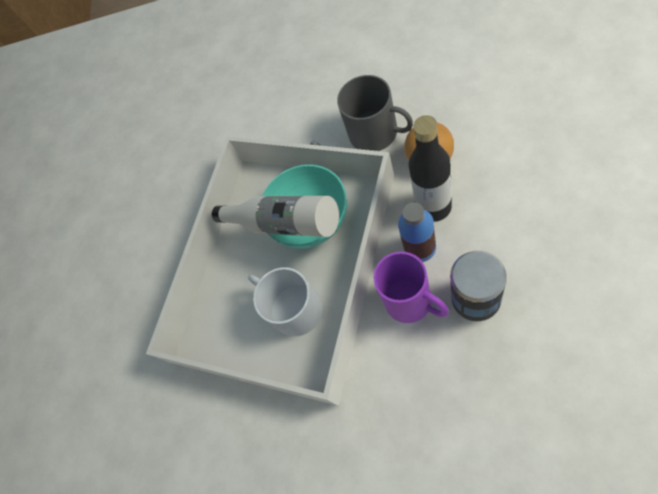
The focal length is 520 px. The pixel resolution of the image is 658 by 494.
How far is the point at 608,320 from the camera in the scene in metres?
0.749

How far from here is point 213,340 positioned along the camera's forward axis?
87.5 cm

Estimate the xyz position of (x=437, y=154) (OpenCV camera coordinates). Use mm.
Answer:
(148, -127, 716)

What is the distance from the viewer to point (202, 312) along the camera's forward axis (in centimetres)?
89.9

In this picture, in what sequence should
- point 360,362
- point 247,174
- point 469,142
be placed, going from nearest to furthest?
1. point 360,362
2. point 469,142
3. point 247,174

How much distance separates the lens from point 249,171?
39.00 inches

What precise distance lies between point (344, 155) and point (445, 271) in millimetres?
256

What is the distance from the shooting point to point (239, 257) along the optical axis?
3.032ft

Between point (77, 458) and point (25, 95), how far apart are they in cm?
84.6

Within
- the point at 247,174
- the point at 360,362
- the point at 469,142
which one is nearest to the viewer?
the point at 360,362

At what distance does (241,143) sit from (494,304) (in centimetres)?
51.5

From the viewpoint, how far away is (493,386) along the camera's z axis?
0.751 metres

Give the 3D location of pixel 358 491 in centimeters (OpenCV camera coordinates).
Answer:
(4.1, 34.5, 73.8)

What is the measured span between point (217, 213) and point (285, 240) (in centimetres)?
12.3

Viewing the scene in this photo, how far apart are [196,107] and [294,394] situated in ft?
2.063

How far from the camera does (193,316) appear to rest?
0.900 meters

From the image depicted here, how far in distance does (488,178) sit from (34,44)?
1.145m

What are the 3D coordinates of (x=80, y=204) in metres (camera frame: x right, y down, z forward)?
(-0.504, -0.086, 1.060)

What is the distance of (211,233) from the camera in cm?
93.1

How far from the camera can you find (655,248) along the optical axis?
0.772 meters

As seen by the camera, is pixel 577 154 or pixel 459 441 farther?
pixel 577 154

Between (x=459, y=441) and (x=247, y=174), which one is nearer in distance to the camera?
(x=459, y=441)

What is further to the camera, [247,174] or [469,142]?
[247,174]
